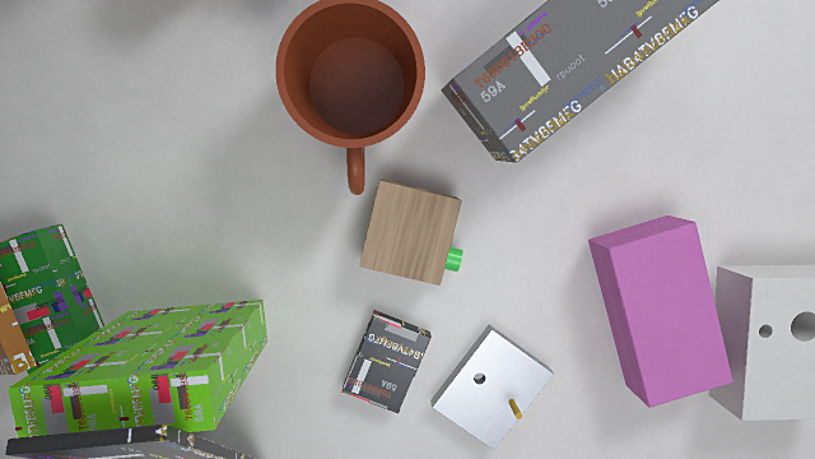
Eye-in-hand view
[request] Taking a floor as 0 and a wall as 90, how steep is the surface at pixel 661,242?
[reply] Approx. 0°
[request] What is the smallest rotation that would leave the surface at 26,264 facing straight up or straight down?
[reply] Approx. 0°
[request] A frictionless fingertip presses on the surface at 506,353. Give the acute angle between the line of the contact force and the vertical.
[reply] Approx. 0°
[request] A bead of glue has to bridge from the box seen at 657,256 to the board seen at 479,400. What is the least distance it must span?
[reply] Approx. 5cm
